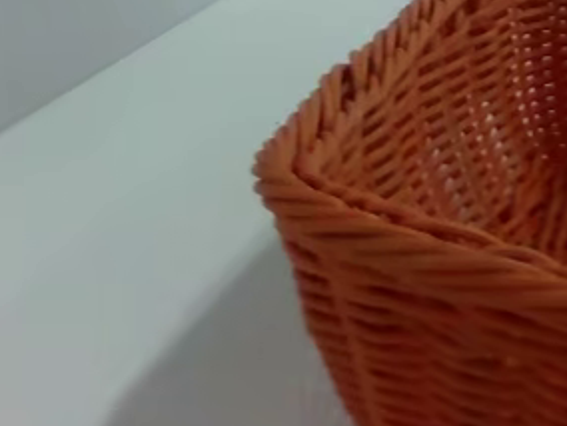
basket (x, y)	x=550, y=319
